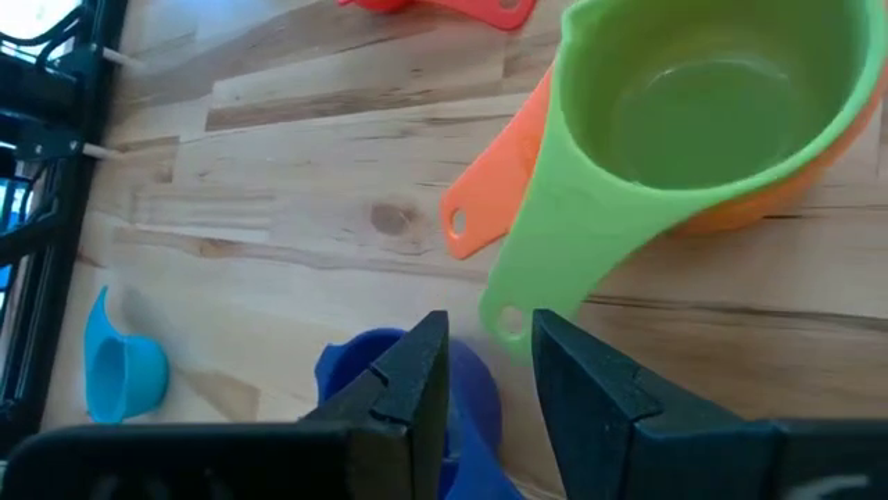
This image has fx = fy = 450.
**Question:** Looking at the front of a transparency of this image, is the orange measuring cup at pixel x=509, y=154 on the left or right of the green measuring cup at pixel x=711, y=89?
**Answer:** Left.

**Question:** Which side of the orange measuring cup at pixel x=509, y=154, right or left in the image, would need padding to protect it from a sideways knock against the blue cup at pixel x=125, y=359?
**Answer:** Left.

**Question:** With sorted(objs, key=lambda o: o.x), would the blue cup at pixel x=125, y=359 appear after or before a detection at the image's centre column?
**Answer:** Before.

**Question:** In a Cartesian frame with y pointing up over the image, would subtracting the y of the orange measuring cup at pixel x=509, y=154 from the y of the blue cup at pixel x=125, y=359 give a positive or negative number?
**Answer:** Negative.

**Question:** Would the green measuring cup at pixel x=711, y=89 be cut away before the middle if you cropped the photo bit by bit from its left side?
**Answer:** No.

